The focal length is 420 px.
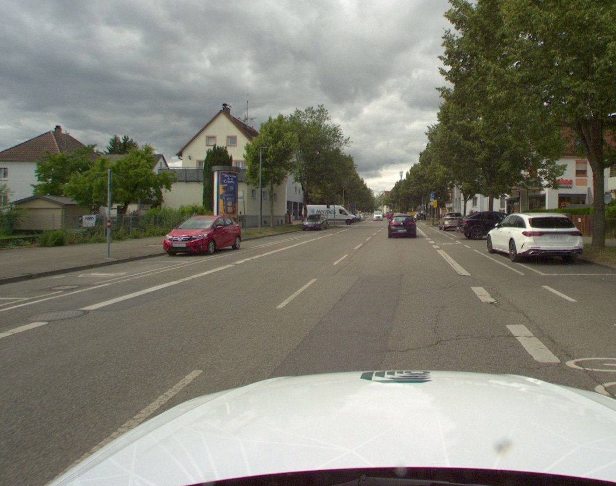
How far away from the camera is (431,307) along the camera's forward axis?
6.59m

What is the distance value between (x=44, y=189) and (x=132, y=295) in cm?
3427

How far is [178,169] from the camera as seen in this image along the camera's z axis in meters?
40.4

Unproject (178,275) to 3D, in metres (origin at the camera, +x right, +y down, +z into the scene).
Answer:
(-3.12, 0.77, 11.70)

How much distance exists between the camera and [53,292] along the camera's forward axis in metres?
9.77

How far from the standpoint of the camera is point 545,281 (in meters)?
8.24

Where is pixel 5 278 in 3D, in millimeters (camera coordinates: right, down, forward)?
(-6806, 739, 11524)

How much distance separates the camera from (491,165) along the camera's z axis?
1152 inches

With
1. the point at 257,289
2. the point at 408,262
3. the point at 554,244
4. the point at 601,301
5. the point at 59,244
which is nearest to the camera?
the point at 601,301

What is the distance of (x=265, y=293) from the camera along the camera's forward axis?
8.63 metres

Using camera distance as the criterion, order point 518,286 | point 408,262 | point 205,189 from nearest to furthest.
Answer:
1. point 518,286
2. point 408,262
3. point 205,189

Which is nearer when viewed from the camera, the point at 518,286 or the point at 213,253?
the point at 518,286

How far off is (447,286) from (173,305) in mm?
5127

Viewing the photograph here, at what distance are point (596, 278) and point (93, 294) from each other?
34.1 feet

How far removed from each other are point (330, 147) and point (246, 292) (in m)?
37.2

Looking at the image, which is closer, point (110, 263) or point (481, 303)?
point (481, 303)

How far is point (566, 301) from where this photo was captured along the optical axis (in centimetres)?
645

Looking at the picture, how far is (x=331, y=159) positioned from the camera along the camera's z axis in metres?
48.7

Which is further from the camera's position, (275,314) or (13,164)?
(13,164)

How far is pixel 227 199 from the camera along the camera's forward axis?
86.5 ft

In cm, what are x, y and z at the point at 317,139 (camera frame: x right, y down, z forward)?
(121, -1001, 4138)

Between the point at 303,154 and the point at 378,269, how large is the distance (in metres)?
32.6

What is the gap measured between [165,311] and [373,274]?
4.86 metres
